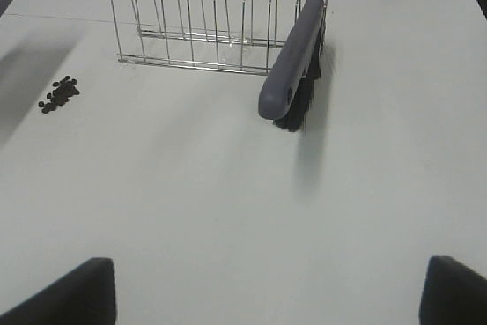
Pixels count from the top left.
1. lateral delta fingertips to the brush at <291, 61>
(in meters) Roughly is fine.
right 0.03
